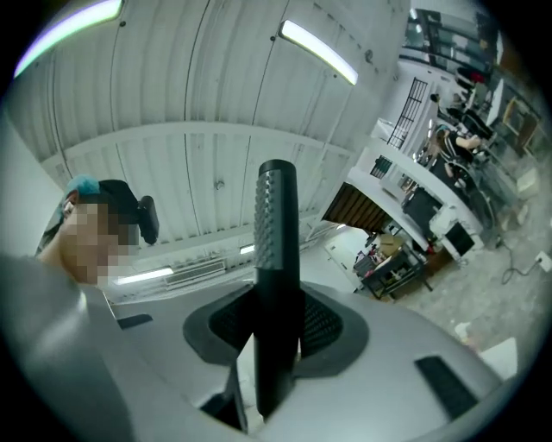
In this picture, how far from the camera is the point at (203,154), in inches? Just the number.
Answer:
48.2
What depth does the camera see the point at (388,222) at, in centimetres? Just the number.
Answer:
272.7
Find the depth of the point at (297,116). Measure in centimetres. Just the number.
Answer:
143.7
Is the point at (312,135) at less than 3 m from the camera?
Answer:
Yes.
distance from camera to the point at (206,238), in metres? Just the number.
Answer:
2.014
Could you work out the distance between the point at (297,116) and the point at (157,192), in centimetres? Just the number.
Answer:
197.8
